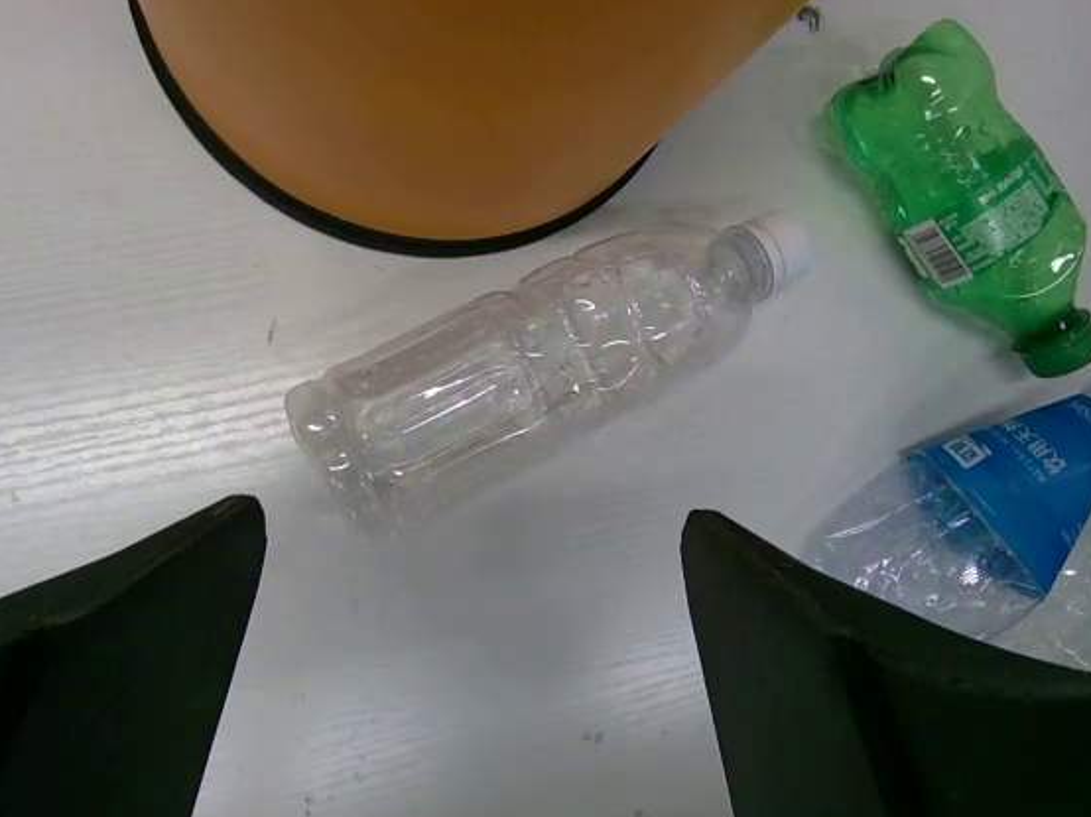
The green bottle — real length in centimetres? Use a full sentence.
Based on the photo, the length of the green bottle is estimated at 16.1 centimetres.
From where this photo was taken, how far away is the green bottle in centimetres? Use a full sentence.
Relative to the camera, the green bottle sits at a depth of 31.3 centimetres.
